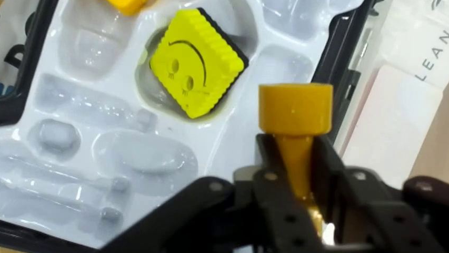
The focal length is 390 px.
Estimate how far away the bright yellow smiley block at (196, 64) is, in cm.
23.4
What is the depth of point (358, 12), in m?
0.266
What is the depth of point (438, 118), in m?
0.363
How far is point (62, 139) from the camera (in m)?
0.240
